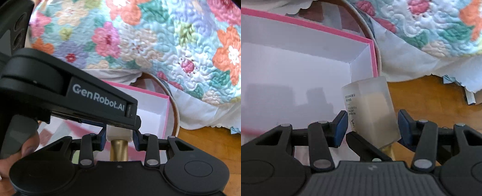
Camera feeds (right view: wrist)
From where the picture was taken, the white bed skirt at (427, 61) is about 38.6 cm away.
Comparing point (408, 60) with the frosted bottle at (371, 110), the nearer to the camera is the frosted bottle at (371, 110).
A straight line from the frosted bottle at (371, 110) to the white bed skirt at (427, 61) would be 31.2 cm long.
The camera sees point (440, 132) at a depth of 9.0 cm.
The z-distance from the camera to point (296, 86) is 33.6 cm.
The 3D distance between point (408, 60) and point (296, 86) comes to 25.9 cm.
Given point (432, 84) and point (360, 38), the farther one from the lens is point (432, 84).
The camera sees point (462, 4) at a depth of 22.1 cm.
